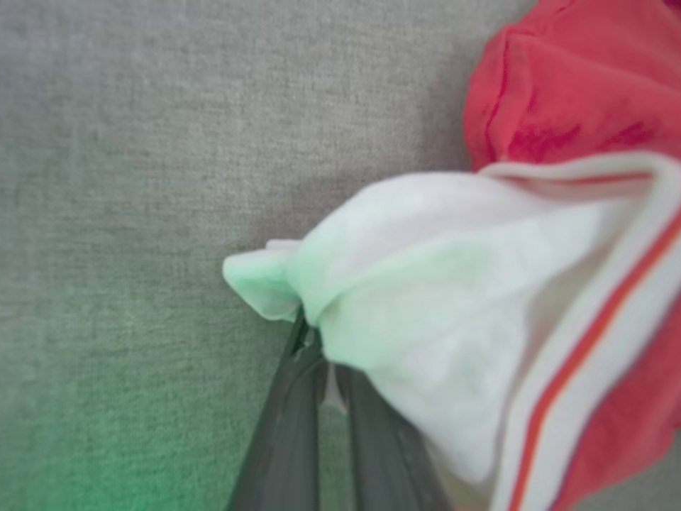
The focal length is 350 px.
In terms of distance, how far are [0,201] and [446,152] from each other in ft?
0.41

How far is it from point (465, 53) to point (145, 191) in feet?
0.37

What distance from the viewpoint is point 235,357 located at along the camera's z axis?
92 millimetres

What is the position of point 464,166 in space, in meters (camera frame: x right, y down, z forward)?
(0.041, -0.029, 0.114)

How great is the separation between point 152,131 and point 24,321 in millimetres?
56

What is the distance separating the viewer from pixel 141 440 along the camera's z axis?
8.6cm

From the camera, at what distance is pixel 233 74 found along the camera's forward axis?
0.325ft

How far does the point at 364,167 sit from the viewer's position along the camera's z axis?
0.10 m

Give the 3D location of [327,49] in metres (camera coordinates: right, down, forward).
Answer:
(-0.004, -0.065, 0.107)

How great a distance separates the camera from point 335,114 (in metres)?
0.10

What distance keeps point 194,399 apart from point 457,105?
0.12 m

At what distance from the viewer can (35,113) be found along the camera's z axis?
0.280 ft

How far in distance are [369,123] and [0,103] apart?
100 mm

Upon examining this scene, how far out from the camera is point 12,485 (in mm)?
79

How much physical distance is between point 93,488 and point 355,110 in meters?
0.12

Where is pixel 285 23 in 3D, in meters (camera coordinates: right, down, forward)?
(-0.017, -0.072, 0.105)

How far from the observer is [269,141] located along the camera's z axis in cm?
9.9

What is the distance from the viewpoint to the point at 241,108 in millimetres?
98
